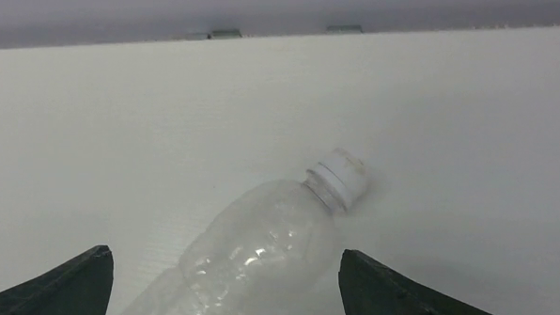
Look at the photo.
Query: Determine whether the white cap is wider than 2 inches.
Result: no
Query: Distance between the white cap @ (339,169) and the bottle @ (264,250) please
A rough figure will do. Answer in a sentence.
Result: The distance from the white cap @ (339,169) to the bottle @ (264,250) is 3 inches.
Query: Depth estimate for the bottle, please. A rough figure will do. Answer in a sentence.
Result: Relative to the camera, the bottle sits at a depth of 11 inches.
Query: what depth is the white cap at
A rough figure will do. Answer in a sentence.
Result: The camera is separated from the white cap by 10 inches.
